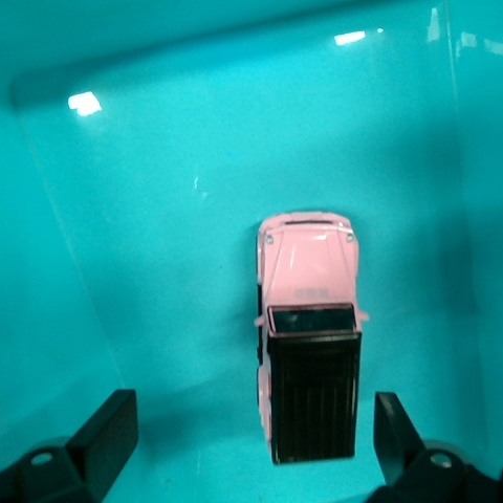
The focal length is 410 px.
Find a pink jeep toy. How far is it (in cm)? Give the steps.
Pixel: (308, 322)
Edge pixels: (307, 213), (316, 459)
Apparent span = sqrt((316 - 307)**2 + (459 - 213)**2) = 246 px
True span ~ 12.5 cm
Depth = focal length * true span / apparent span = 410 * 12.5 / 246 = 20.8 cm
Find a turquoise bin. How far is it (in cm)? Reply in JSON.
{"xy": [129, 135], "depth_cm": 20.3}
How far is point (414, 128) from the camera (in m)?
0.217
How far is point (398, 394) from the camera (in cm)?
25.9
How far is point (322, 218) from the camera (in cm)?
21.1
